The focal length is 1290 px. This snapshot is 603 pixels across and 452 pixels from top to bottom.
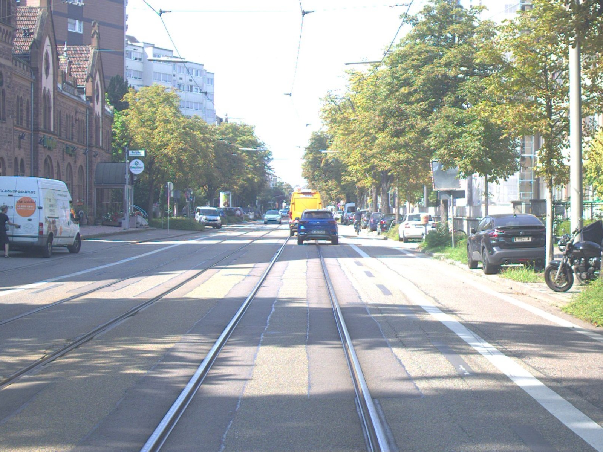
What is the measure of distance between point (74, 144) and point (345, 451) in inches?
2781

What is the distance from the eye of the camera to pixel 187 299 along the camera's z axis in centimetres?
2092

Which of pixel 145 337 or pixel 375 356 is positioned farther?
pixel 145 337

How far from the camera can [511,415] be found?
9.46 meters

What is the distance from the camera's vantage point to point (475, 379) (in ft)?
37.1

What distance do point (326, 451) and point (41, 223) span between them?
34462mm

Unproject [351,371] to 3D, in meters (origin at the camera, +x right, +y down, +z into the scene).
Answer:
(0.45, 1.32, 11.79)

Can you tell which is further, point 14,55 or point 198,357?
point 14,55

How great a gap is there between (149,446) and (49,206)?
3392 centimetres

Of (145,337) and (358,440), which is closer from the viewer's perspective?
(358,440)

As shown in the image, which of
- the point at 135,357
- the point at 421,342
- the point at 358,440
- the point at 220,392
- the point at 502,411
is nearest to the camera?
the point at 358,440

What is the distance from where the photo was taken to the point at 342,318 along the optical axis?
17.5 metres

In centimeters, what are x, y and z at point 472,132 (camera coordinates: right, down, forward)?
(535, -293, 4035)

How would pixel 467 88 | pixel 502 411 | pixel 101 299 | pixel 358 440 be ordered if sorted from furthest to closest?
pixel 467 88
pixel 101 299
pixel 502 411
pixel 358 440

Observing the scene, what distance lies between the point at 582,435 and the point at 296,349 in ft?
17.6

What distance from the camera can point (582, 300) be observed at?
2083 cm

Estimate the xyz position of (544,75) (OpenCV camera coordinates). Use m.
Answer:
(5.57, -3.44, 29.54)

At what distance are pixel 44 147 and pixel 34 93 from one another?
3.34 metres

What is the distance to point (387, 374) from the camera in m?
11.8

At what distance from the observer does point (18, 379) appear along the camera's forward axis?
11.3 meters

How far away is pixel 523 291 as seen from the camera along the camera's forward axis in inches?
993

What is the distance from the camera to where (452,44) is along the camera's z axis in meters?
50.5

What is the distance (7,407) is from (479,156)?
3088 centimetres
